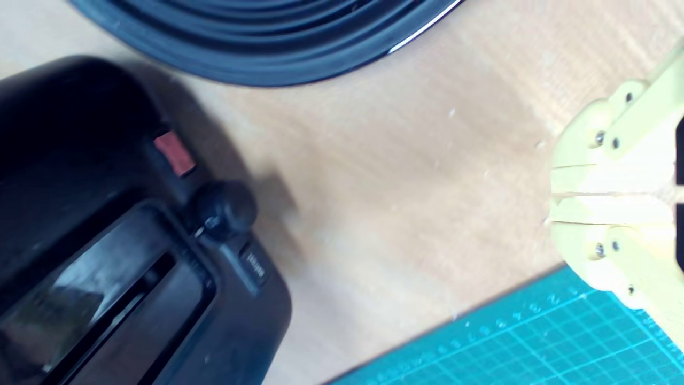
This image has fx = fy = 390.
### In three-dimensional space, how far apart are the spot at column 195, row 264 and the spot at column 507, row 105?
20.5 centimetres.

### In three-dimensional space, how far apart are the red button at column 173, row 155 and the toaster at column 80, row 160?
5.3 centimetres.

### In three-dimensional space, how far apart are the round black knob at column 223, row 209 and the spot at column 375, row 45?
13.1 centimetres.

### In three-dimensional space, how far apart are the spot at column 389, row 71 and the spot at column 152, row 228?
16.5 centimetres.

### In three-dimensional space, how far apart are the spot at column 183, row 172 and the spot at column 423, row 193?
15.9 centimetres.

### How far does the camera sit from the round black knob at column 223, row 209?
24.0 centimetres.

